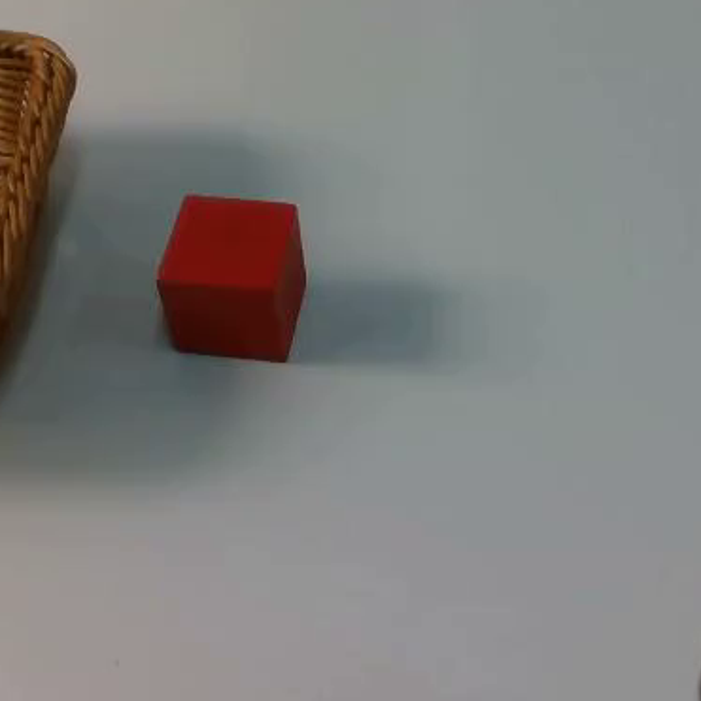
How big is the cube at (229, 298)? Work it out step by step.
Real size ≈ 6.6 cm
Edge pixels: (225, 356), (237, 200)
Size in pixels = √((237 − 225)² + (356 − 200)²) = 156 px
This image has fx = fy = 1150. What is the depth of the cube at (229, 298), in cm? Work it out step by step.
Depth = focal length × real size / size in pixels = 1150 × 6.6 / 156 = 48.7 cm
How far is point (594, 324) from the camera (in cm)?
48.7
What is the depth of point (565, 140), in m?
0.57
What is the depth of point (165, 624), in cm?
40.9
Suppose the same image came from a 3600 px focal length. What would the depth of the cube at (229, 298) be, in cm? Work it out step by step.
Depth = focal length × real size / size in pixels = 3600 × 6.6 / 156 = 152.3 cm
